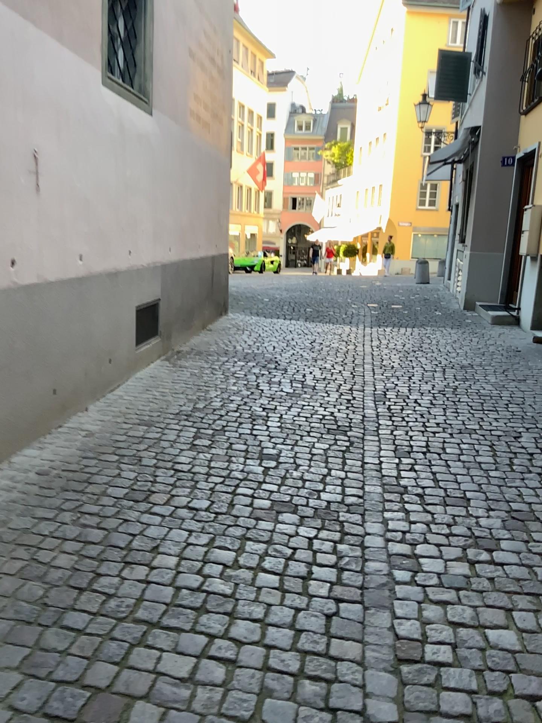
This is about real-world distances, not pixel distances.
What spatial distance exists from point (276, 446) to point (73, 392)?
52.8 inches

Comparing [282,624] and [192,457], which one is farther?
[192,457]

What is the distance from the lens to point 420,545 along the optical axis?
8.11 ft

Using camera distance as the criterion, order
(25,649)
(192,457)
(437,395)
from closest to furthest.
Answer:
1. (25,649)
2. (192,457)
3. (437,395)

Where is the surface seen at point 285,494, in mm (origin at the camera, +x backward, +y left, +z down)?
(-2900, -74, 681)

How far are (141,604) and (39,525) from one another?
678 mm

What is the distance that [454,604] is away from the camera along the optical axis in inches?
81.4

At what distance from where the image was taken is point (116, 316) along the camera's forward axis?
460 centimetres

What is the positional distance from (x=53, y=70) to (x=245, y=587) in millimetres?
2839

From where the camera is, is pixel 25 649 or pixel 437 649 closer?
pixel 25 649

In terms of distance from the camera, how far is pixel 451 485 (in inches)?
121

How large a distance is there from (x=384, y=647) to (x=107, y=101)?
3847mm

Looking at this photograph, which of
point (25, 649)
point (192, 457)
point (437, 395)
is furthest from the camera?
point (437, 395)

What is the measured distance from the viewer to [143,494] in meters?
2.76

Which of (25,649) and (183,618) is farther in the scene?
(183,618)

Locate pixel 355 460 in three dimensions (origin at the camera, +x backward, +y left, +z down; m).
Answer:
(-3.40, -0.49, 0.61)

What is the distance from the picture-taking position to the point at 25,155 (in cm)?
297

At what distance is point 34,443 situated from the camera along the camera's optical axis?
3277 millimetres

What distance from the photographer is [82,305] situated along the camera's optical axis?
3.88 meters

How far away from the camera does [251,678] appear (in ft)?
5.54

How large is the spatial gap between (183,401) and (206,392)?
0.30m

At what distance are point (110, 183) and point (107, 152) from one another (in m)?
0.21

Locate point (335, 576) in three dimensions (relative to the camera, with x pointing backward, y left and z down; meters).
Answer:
(-2.22, -0.24, 0.82)
